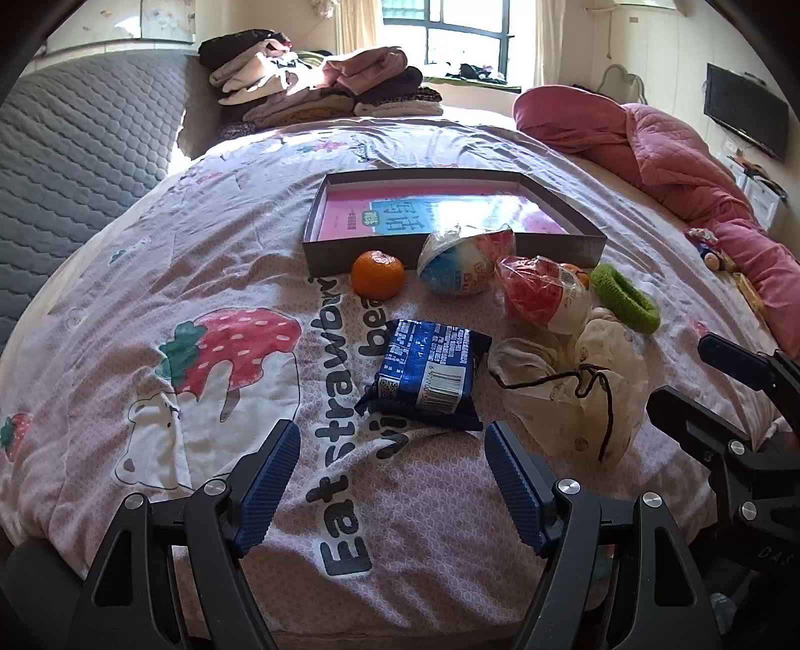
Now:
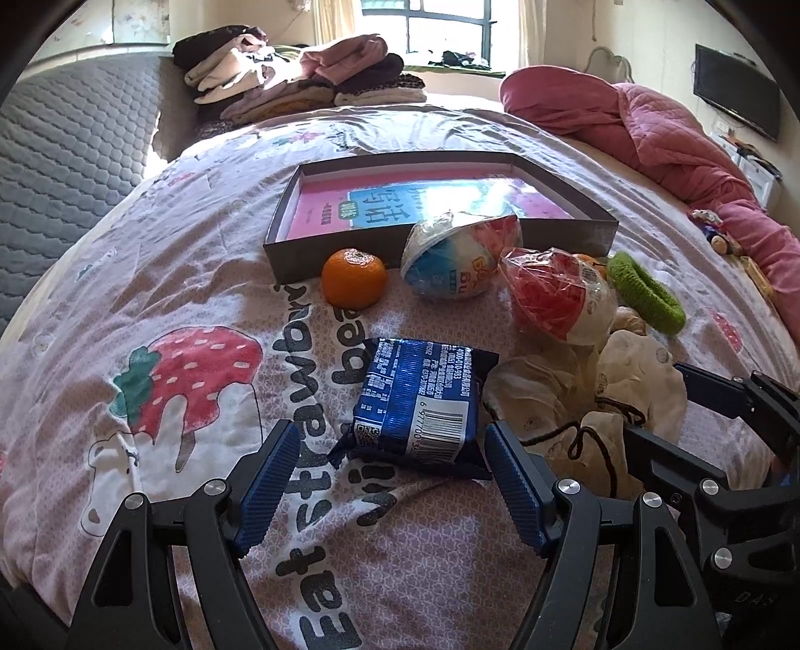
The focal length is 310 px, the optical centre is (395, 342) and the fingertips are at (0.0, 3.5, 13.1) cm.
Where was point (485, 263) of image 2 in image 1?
[484, 267]
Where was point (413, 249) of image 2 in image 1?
[428, 253]
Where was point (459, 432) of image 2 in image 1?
[458, 389]
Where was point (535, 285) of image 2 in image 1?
[523, 284]
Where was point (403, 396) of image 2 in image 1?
[416, 361]
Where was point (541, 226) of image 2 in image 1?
[536, 239]
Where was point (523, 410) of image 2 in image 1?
[522, 375]
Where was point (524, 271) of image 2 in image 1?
[515, 273]
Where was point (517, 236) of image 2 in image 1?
[512, 246]
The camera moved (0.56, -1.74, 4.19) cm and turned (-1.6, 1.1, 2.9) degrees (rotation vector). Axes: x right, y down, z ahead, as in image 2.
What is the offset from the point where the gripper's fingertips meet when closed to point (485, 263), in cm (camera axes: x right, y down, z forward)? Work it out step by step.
Match in image 1: (484, 267)
Lens distortion: too large to triangulate
Depth by eye: about 15.8 cm
Right of the camera: about 4.9 cm
Down from the camera: about -4.3 cm
Offset = (right, down, depth) - fingertips = (4.9, -4.3, 15.8) - (0.0, 3.5, 13.1) = (4.9, -7.8, 2.7) cm
Between the fingers? no
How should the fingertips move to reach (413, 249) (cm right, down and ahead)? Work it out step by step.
Match in image 1: (428, 253)
Lens distortion: small
With the camera's turn undone = (428, 253) rotated by (1.6, -1.1, -2.9) degrees = (417, 242)
Disparity in y = 242 - 249 = -7 px, too small to triangulate
Depth by eye: about 15.7 cm
Right of the camera: about 1.0 cm
Down from the camera: about -4.9 cm
Offset = (right, down, depth) - fingertips = (1.0, -4.9, 15.7) - (0.0, 3.5, 13.1) = (1.0, -8.4, 2.6) cm
Between the fingers? no
